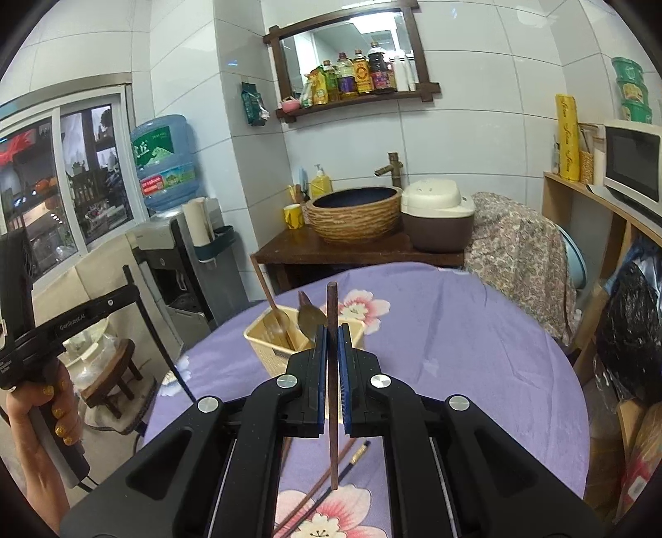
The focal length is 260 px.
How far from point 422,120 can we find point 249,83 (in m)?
0.77

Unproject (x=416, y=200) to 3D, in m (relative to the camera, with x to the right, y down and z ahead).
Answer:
(0.241, -0.189, 0.674)

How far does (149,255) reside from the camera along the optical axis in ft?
2.97

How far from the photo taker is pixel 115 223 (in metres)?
0.85

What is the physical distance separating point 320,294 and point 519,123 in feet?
3.67

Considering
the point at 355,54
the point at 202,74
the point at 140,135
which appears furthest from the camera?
the point at 355,54

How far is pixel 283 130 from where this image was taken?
1.15 meters

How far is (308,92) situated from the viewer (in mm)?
940

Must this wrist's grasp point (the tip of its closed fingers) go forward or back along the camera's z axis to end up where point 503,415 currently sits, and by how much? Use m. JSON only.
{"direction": "forward", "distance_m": 0.127}

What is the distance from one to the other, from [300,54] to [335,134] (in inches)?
19.09

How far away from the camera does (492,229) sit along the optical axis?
684 millimetres

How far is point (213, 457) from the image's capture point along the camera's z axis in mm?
47

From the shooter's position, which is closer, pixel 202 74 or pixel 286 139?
pixel 202 74

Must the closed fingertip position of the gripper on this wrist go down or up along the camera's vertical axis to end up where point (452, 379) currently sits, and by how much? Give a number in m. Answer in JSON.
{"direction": "down", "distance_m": 0.141}

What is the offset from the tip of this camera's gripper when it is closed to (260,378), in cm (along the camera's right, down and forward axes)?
(-12.8, 16.5, 28.8)

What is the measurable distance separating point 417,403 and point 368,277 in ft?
1.90

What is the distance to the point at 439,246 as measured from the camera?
0.71 m

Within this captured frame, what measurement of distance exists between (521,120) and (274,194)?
120.7 cm

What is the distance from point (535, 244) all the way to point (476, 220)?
22.9cm

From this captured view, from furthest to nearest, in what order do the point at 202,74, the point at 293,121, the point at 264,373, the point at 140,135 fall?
the point at 293,121 > the point at 202,74 > the point at 140,135 > the point at 264,373

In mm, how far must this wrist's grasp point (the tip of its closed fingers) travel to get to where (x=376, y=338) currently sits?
359

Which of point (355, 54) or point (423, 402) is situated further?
point (355, 54)

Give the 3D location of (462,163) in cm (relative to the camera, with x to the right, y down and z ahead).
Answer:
(58.5, -46.1, 96.2)

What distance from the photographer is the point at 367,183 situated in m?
1.16

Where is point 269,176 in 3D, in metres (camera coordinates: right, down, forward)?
(-0.281, -0.412, 1.082)

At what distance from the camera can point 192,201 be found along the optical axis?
2.637ft

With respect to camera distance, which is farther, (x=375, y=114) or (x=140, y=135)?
(x=375, y=114)
